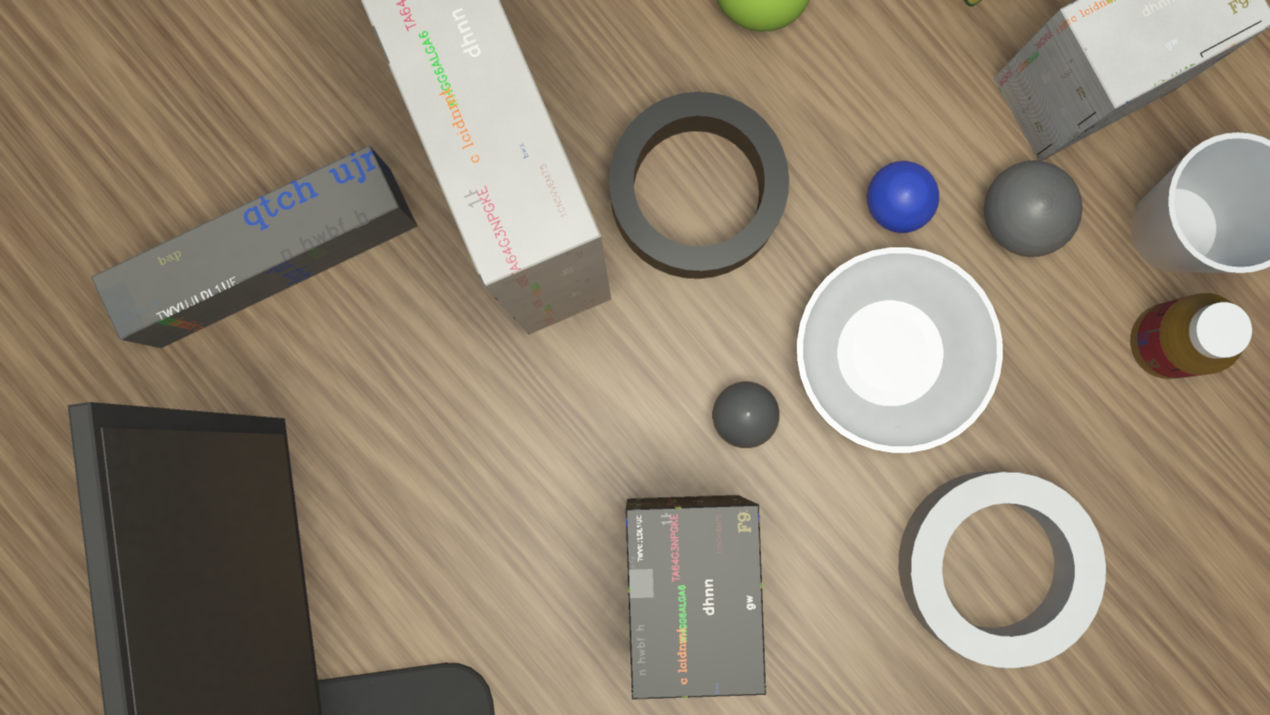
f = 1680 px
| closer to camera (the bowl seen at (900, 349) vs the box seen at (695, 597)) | box |
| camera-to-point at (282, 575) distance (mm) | 844 |
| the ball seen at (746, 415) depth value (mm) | 970 |
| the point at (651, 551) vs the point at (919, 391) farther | point at (919, 391) |
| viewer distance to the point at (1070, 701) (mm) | 1000 |
